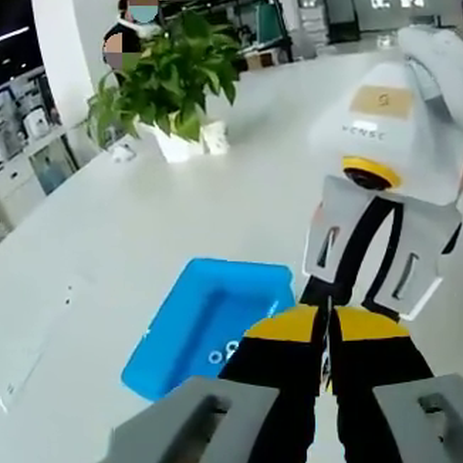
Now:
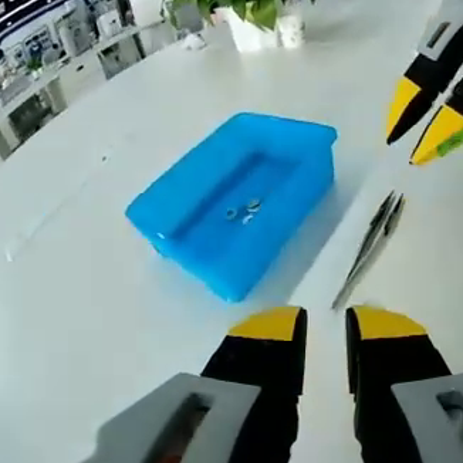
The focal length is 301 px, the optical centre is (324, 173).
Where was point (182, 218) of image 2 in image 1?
[170, 367]
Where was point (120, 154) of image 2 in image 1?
[82, 296]
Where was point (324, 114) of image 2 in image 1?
[269, 234]
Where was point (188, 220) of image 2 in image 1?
[176, 368]
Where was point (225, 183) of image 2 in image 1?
[197, 327]
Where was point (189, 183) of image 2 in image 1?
[168, 337]
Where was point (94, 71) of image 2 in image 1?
[28, 179]
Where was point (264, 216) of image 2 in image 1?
hidden
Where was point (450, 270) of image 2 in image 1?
hidden
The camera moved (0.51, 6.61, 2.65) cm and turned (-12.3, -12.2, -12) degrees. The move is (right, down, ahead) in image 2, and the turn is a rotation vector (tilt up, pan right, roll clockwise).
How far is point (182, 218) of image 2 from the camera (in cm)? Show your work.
Match in image 1: (170, 367)
Lens distortion: too large to triangulate
Estimated depth ~ 26.4 cm
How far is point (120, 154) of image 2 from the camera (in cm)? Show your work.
Match in image 1: (82, 296)
Lens distortion: too large to triangulate
Estimated depth ~ 39.2 cm
